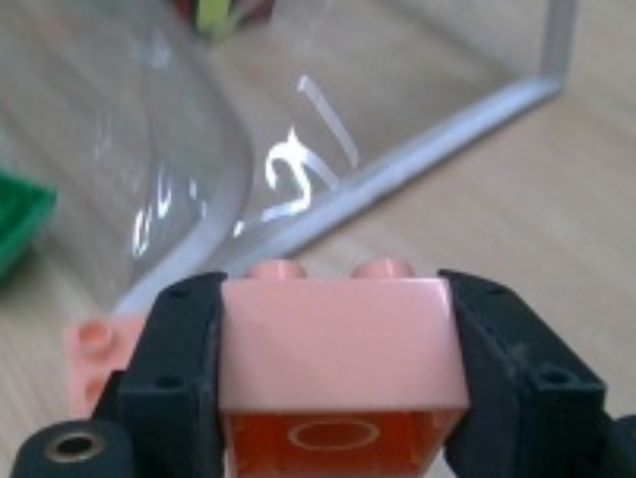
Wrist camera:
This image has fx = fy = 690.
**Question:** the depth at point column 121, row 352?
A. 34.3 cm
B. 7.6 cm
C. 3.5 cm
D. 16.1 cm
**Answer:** D

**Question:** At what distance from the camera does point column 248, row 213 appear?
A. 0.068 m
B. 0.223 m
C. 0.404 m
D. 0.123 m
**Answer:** B

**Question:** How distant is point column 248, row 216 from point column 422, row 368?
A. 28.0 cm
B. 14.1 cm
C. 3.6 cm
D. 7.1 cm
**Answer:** B

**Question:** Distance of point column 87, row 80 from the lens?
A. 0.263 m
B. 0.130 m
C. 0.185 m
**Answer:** A

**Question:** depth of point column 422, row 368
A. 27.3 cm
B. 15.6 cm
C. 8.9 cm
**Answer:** C

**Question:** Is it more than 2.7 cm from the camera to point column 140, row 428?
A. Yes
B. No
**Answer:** A

